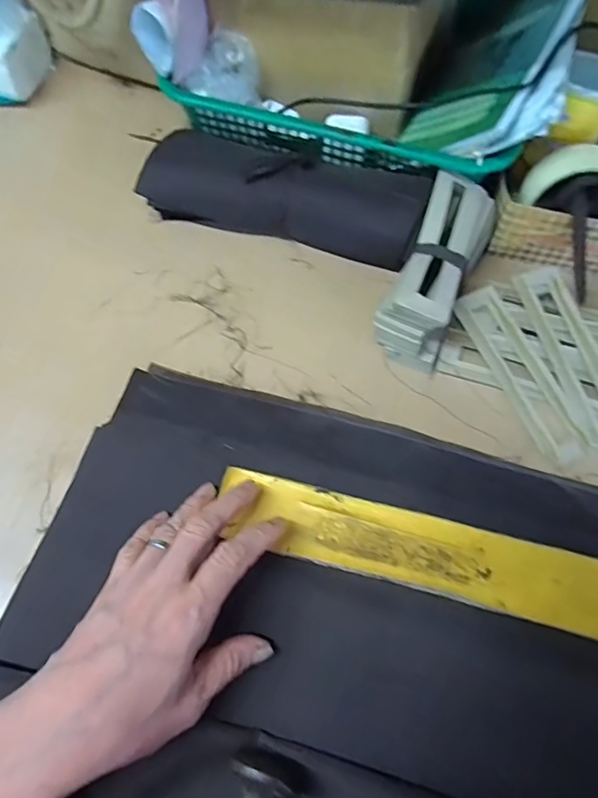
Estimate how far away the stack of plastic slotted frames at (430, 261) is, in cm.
42.6
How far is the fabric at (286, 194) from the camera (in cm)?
47.2
